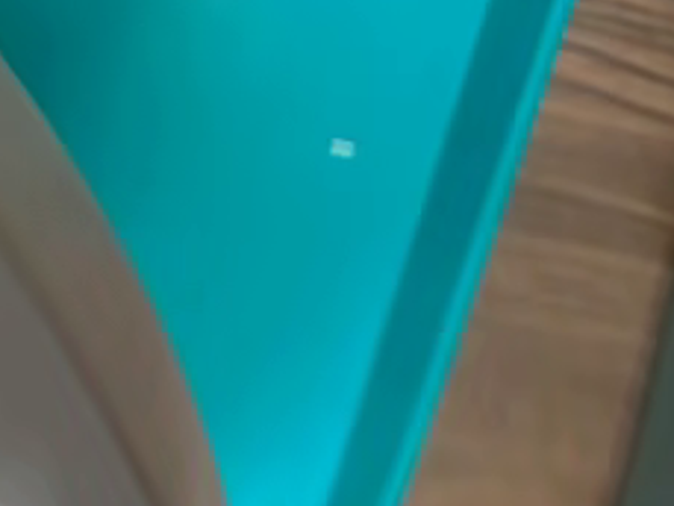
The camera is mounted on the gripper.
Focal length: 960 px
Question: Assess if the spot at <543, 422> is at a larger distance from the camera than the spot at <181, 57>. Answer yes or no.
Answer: Yes

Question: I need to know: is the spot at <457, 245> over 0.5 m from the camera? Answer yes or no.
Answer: No

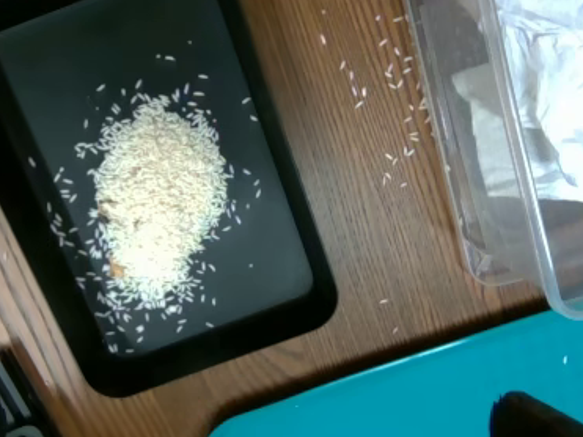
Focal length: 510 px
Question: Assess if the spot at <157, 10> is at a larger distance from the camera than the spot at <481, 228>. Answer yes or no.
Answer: No

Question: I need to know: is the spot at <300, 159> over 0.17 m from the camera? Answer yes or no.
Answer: Yes

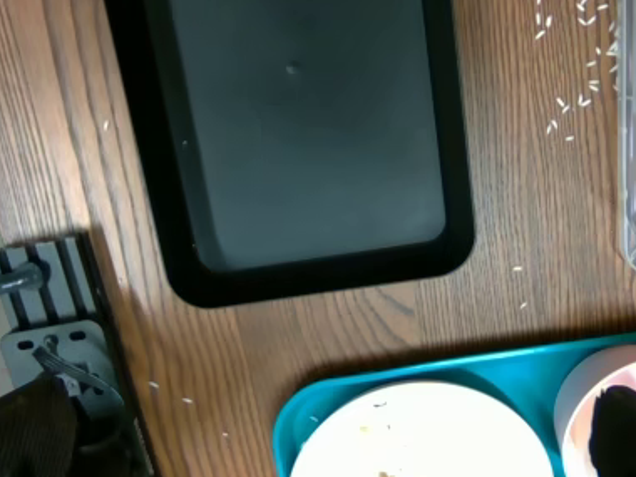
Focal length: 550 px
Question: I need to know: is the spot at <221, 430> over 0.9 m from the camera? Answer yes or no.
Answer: No

